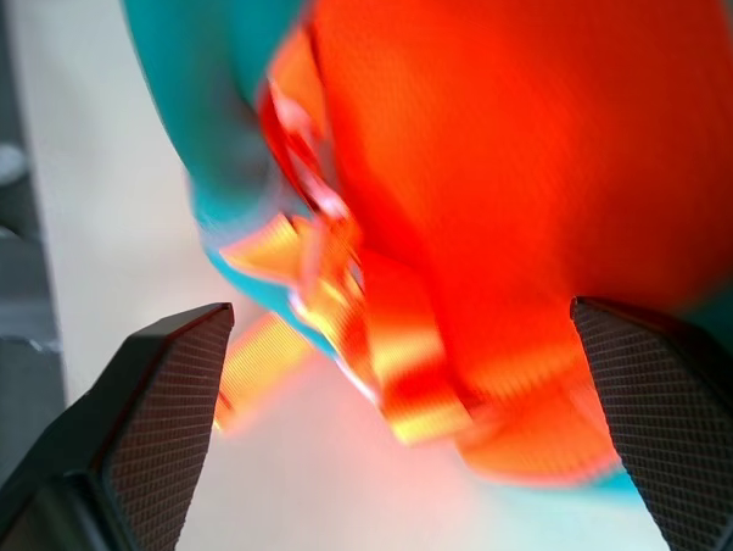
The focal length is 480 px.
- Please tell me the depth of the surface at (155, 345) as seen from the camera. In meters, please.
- 0.073 meters
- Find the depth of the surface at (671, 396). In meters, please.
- 0.070 meters
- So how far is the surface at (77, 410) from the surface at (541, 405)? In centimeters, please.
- 9.1 centimeters
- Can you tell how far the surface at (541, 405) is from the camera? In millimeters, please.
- 108 millimeters
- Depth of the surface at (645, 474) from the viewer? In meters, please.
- 0.077 meters
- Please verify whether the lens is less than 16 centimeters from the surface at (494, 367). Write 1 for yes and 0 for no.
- 1
